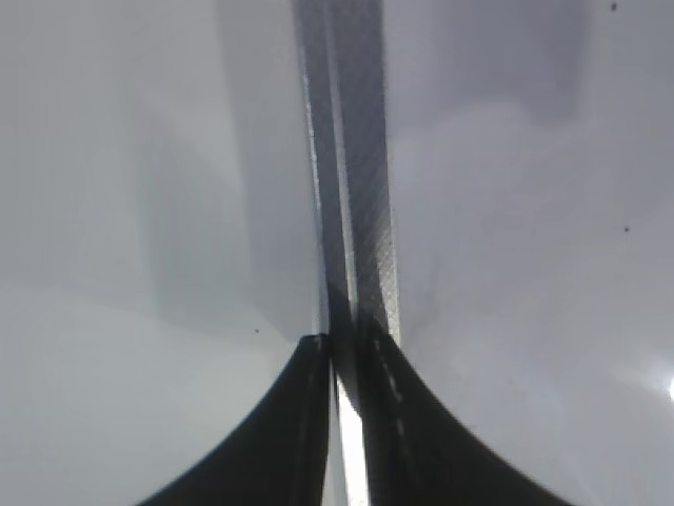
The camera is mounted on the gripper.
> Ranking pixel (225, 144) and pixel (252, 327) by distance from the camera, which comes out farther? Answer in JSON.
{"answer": "pixel (252, 327)"}
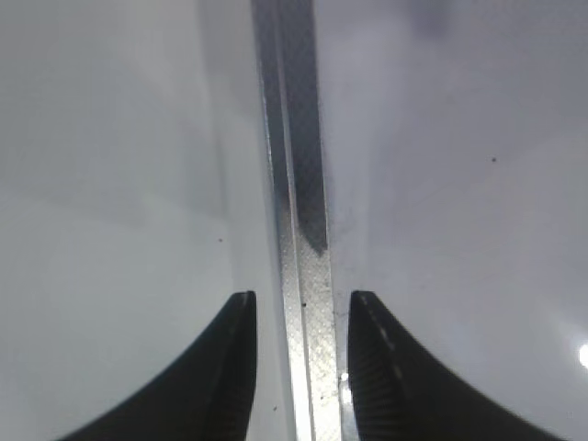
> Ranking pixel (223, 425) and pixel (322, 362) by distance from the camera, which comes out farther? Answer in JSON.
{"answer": "pixel (322, 362)"}
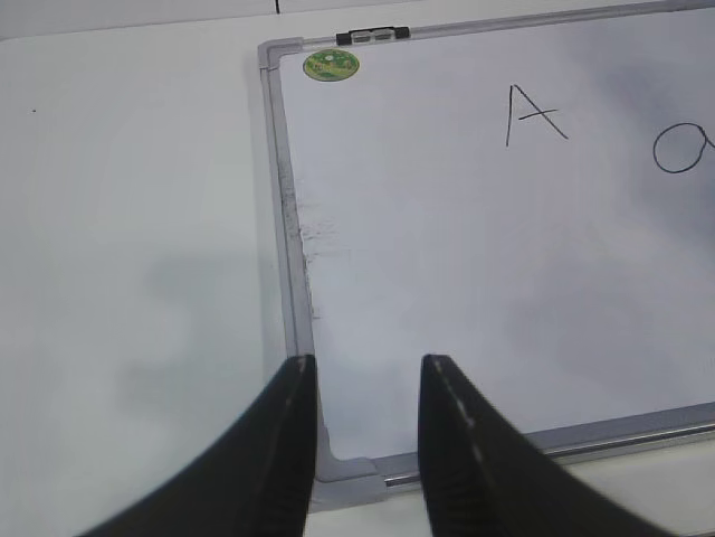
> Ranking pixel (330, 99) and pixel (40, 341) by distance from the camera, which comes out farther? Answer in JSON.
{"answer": "pixel (330, 99)"}
